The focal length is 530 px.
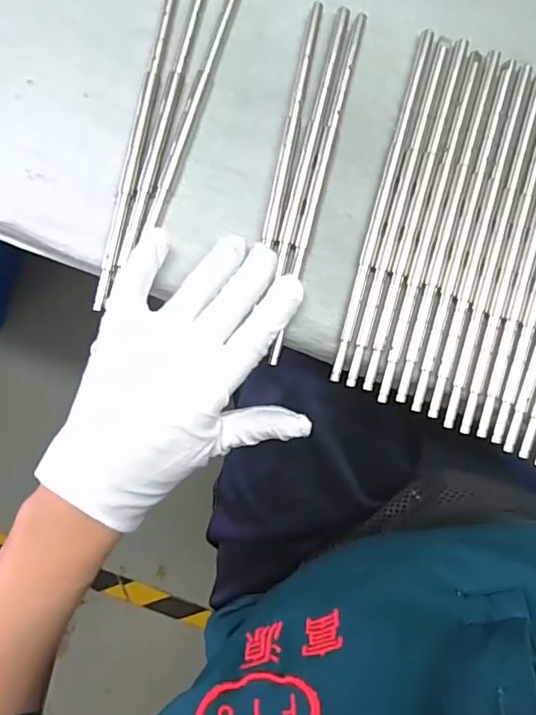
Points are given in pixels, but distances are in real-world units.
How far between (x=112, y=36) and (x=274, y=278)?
176mm

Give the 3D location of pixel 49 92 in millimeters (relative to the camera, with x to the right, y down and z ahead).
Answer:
(-130, -158, 318)

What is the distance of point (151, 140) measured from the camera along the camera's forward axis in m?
0.308

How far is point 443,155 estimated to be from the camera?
0.303m

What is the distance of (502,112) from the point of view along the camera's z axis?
30.3 cm

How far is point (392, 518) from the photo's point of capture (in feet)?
1.244

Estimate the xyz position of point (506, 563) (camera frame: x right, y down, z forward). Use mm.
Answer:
(102, 88, 225)

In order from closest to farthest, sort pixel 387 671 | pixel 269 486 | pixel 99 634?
1. pixel 387 671
2. pixel 269 486
3. pixel 99 634

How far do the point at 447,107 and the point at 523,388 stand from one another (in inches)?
6.67

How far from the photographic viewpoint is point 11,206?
31.6cm

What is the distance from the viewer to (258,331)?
0.290 meters

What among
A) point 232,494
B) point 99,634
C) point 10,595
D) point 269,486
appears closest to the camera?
point 10,595

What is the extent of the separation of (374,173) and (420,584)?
222 mm

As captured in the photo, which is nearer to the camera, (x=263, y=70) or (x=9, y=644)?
(x=9, y=644)

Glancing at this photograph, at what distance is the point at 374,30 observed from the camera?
1.030ft

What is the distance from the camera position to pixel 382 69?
12.29 inches

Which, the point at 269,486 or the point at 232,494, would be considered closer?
the point at 269,486

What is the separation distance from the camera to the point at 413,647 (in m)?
0.206

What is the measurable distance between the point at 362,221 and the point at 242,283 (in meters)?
0.081

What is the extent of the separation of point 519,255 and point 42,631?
1.069ft

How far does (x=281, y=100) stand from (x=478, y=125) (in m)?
0.118

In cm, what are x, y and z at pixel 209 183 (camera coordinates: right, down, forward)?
(-3.4, -10.3, 31.3)

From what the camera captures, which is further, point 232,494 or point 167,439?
point 232,494
